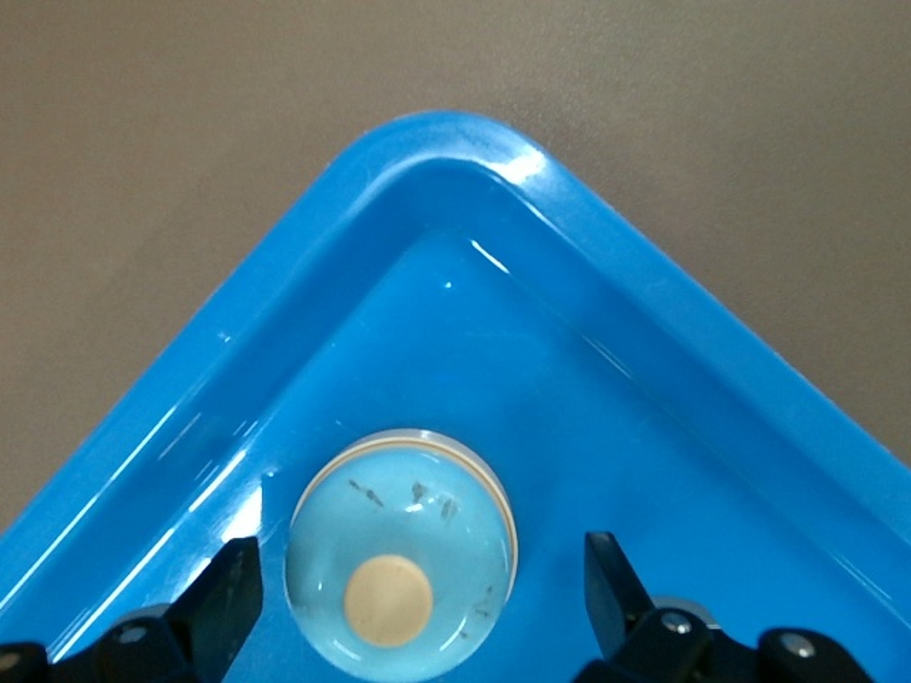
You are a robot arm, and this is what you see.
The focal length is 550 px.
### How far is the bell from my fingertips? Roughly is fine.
38 millimetres

